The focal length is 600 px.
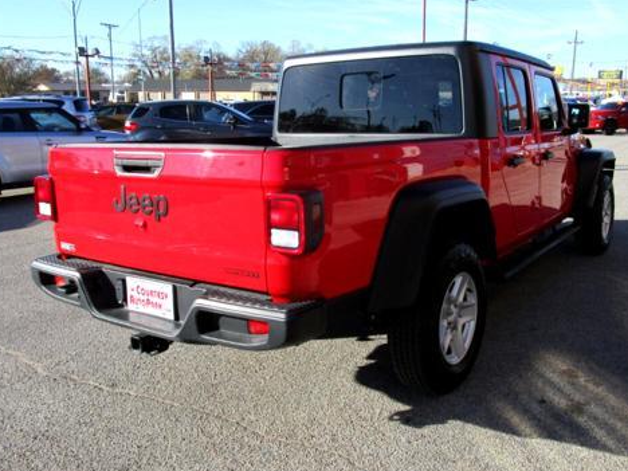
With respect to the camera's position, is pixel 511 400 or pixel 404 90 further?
pixel 404 90

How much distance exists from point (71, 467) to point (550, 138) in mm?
4129

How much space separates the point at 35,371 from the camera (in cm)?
374

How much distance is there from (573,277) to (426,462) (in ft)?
11.3

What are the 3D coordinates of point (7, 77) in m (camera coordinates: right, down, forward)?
(-37.44, -19.43, 74.49)

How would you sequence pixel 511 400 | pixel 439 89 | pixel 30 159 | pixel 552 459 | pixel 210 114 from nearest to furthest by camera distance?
pixel 552 459, pixel 511 400, pixel 439 89, pixel 30 159, pixel 210 114

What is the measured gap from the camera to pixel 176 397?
3.37 m

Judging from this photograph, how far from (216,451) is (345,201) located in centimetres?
132

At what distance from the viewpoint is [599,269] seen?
5.76 m

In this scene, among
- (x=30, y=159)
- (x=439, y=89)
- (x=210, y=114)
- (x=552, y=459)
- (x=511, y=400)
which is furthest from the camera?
(x=210, y=114)

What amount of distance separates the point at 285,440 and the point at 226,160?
138 centimetres

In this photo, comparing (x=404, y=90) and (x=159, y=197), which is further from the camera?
(x=404, y=90)

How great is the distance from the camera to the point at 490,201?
12.3 ft

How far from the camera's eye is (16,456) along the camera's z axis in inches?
113

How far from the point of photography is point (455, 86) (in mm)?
3728

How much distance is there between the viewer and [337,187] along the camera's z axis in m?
2.52

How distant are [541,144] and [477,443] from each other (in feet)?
8.74

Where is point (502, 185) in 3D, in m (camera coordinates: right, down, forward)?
(1.27, -0.33, 3.94)

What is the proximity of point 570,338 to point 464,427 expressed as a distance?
149 centimetres

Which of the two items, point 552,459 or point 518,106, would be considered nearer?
point 552,459

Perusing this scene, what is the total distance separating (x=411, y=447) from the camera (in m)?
2.84

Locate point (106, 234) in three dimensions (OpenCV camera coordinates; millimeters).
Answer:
(-1087, -10, 3207)

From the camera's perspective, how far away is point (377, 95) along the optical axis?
161 inches
